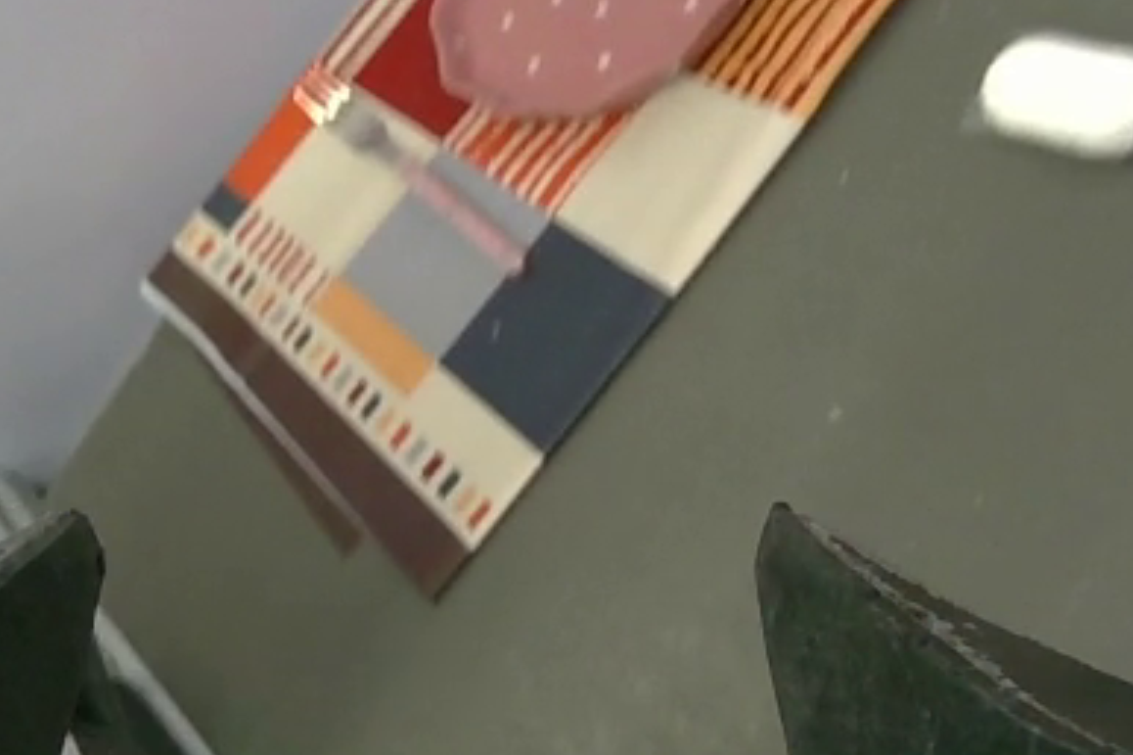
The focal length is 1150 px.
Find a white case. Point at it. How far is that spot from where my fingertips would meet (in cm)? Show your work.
Where the fingertips would meet: pixel (428, 536), depth ~ 14.9 cm
White case: pixel (1075, 95), depth ~ 41.9 cm
Ahead = object depth - fingertip depth = 41.9 - 14.9 = 27.0 cm
Right of the fingertips ~ 23.1 cm
Down from the fingertips ~ -12.4 cm
Distance = sqrt(ahead**2 + right**2 + down**2) = sqrt(27.0**2 + 23.1**2 + (-12.4)**2) = 37.6 cm
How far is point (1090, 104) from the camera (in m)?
0.415
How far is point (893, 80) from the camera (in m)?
0.489
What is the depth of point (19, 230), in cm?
68.0
